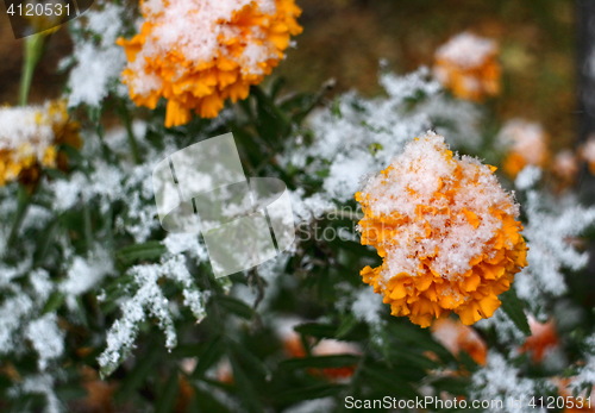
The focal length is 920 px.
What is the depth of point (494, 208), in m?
0.274
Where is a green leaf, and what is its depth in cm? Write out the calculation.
Location: (320, 362)
Opposite edges: (280, 364), (358, 360)
Apparent size = sqrt((358 - 280)^2 + (364 - 360)^2) = 78 px
True size ≈ 3.2 cm
Depth = focal length * true size / apparent size = 920 * 3.2 / 78 = 37.7 cm
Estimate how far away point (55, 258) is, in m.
0.392
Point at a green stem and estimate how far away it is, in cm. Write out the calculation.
Location: (30, 64)
Opposite edges: (22, 105), (37, 33)
Apparent size = sqrt((37 - 22)^2 + (105 - 33)^2) = 74 px
True size ≈ 3.0 cm
Depth = focal length * true size / apparent size = 920 * 3.0 / 74 = 37.3 cm
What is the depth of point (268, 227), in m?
0.334
